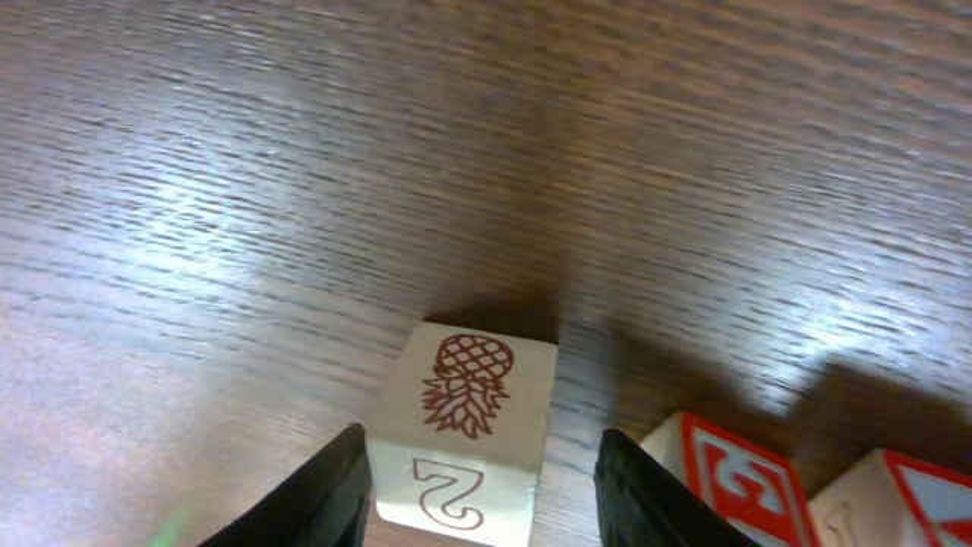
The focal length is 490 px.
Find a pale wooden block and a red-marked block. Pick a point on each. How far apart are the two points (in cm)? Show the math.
Pale wooden block: pixel (457, 426), depth ≈ 8.2 cm
Red-marked block: pixel (896, 503), depth ≈ 8.9 cm
Difference across the image ≈ 8.1 cm
Depth difference = 8.9 - 8.2 = 0.7 cm
Straight-line distance = sqrt(difference across the image^2 + depth difference^2) = sqrt(8.1^2 + 0.7^2) = 8.1 cm
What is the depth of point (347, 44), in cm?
7.7
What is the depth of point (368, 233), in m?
0.096
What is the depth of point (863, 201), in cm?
7.3
